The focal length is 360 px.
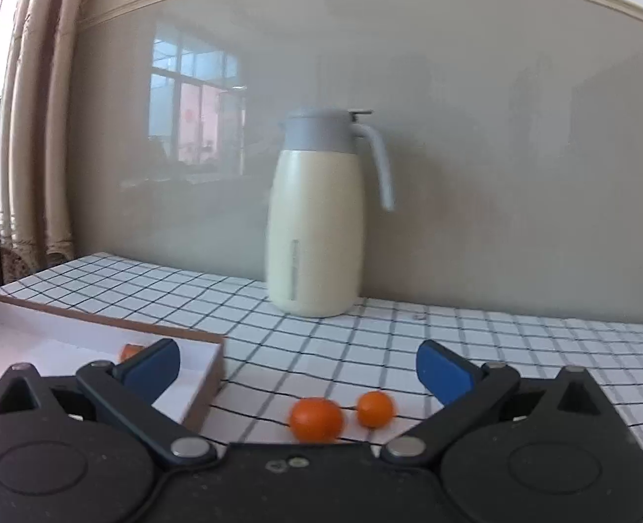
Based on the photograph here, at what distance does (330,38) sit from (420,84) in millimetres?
161

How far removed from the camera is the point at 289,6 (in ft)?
1.679

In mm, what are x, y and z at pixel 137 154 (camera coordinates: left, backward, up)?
(363, -644, 214)

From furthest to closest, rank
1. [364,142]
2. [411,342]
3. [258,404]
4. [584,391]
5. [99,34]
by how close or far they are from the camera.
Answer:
[99,34] → [364,142] → [411,342] → [258,404] → [584,391]

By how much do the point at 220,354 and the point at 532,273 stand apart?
0.477 m

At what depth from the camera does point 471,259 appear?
53.9 cm

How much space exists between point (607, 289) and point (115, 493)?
68.5 cm

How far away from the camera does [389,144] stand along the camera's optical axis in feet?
1.741

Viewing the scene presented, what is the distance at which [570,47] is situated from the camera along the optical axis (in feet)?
1.359

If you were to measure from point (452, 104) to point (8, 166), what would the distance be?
34.90 inches

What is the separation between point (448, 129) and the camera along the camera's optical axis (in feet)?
1.653

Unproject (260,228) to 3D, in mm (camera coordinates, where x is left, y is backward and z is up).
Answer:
(103, -613, 56)

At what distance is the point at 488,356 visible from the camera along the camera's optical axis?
1.330ft

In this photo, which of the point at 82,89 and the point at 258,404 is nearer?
the point at 258,404

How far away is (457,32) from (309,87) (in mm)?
258

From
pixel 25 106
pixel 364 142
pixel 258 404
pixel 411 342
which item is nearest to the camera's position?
pixel 258 404

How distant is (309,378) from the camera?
35.5cm

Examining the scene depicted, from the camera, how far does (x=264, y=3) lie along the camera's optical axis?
0.519m

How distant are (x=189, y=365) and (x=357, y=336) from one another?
0.685 feet

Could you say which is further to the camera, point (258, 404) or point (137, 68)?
point (137, 68)

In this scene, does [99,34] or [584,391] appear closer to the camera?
[584,391]

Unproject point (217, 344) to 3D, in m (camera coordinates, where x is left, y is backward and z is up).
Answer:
(0.098, -0.332, -0.079)

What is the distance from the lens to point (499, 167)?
497 millimetres
